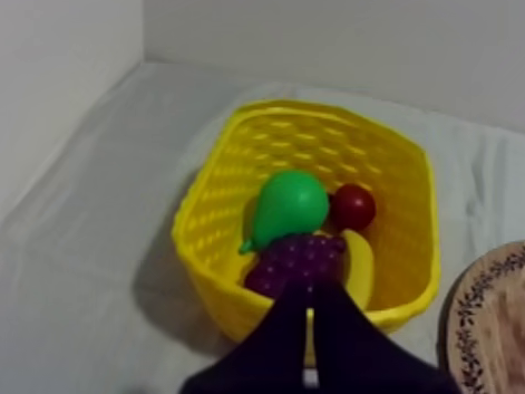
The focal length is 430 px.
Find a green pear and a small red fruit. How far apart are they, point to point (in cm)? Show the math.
Green pear: pixel (288, 205), depth ≈ 39.4 cm
Small red fruit: pixel (352, 205), depth ≈ 42.5 cm
Offset across the image ≈ 6.3 cm
Depth offset = 42.5 - 39.4 = 3.1 cm
Total distance = √(offset across the image² + depth offset²) = √(6.3² + 3.1²) = 7.0 cm
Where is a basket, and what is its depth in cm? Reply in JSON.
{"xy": [216, 198], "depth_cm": 36.0}
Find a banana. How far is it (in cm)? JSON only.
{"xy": [359, 268], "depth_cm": 37.0}
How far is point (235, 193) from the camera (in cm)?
40.6
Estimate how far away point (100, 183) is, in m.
0.464
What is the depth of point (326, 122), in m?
0.425
